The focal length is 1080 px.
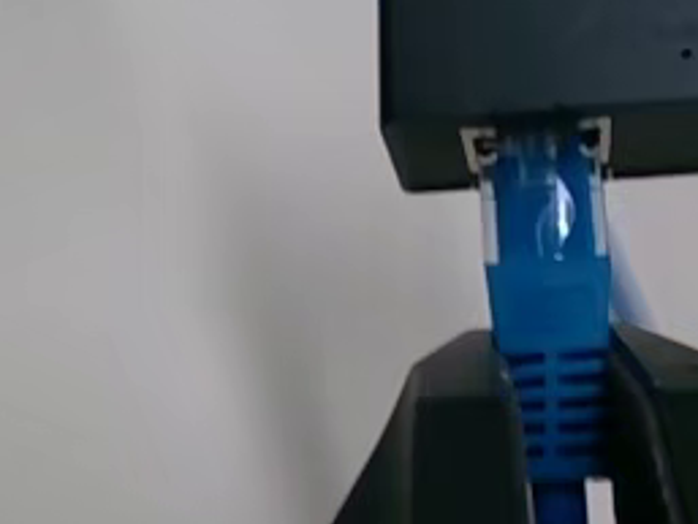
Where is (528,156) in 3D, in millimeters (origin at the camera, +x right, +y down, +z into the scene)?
(16, -9, 94)

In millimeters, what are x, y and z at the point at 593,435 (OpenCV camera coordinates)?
(20, 14, 88)

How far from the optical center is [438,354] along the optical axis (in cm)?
9.0

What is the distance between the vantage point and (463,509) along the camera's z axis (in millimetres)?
67

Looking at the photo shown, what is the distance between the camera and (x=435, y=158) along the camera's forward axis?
0.096m

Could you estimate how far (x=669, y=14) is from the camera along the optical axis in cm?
9.1

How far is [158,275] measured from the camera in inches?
7.69

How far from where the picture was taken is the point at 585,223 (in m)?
0.093

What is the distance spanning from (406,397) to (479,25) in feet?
0.109

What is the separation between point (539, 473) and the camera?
0.089 m

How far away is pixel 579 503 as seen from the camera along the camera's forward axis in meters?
0.090

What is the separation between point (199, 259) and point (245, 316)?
0.044ft

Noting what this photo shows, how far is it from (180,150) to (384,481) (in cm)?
14.2

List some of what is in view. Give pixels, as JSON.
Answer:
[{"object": "blue Ethernet cable", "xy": [549, 327]}]
